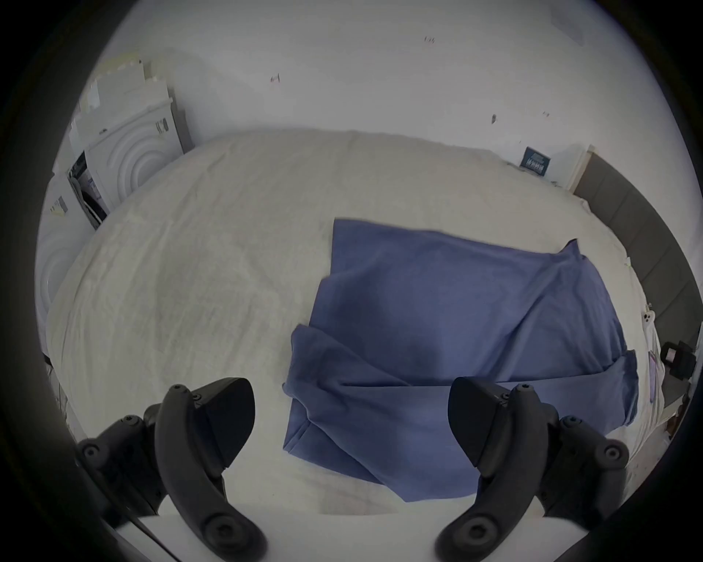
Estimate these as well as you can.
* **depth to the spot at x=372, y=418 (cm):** 15
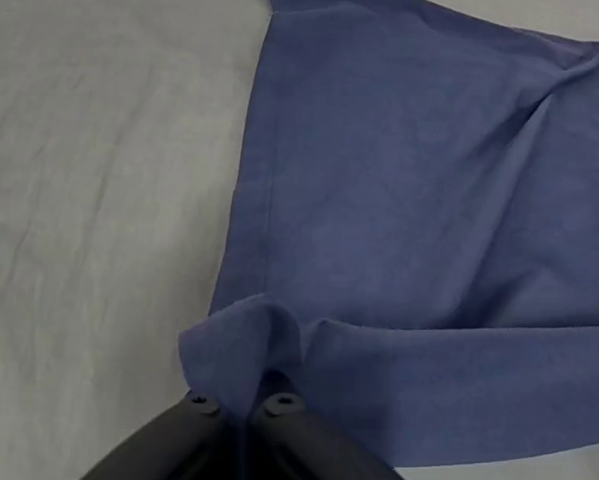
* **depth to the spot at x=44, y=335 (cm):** 17
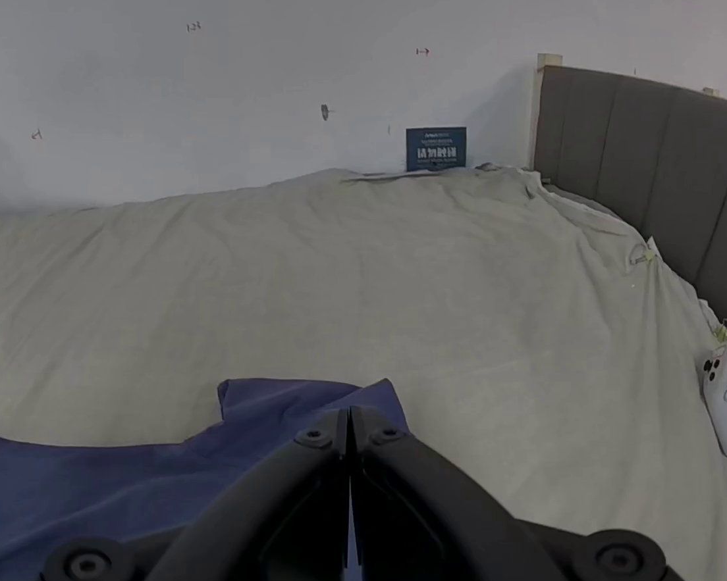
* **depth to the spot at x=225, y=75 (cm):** 84
